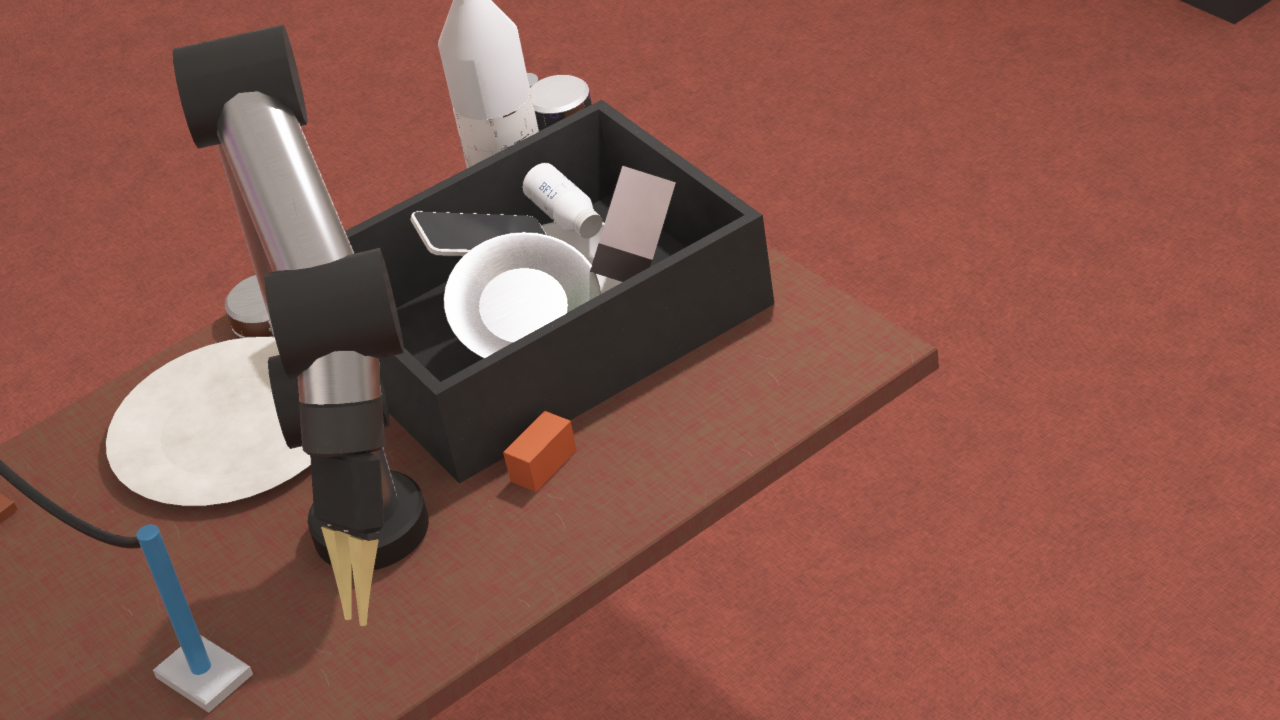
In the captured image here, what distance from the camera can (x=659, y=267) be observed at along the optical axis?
2.341 m

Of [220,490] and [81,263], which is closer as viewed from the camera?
[220,490]

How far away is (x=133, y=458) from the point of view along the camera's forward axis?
2399 millimetres

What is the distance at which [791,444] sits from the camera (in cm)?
229.1

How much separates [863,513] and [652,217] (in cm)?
109.1

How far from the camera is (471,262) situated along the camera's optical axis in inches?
95.33

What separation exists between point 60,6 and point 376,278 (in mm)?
3194

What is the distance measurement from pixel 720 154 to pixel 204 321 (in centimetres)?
94.5

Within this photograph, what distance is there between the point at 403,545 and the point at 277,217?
1.503ft

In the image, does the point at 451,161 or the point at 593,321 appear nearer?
the point at 593,321

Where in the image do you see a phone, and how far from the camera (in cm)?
(467, 230), 246.5 cm

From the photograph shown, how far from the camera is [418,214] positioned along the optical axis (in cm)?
246.0

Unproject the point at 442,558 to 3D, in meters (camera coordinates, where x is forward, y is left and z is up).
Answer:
(2.239, 0.192, -0.193)

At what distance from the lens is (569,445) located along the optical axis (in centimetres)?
231.5

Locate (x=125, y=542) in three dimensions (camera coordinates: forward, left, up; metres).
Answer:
(2.080, 0.464, -0.165)

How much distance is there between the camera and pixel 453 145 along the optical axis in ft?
13.838

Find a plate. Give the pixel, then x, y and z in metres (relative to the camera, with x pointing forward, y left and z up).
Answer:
(515, 289), at (2.418, 0.131, 0.074)

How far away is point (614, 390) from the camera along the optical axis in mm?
2382

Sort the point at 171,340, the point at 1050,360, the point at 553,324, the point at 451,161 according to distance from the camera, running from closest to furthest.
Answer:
the point at 553,324
the point at 1050,360
the point at 171,340
the point at 451,161
